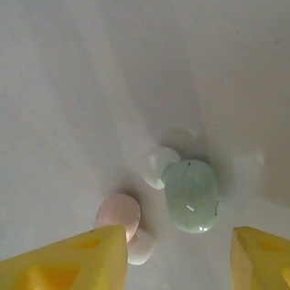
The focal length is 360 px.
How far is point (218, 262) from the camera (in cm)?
11.9
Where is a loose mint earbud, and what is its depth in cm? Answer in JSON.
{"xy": [189, 194], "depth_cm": 9.8}
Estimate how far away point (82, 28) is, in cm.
10.4
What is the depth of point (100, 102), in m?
0.113
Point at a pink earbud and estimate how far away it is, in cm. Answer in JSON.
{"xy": [120, 213], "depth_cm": 11.7}
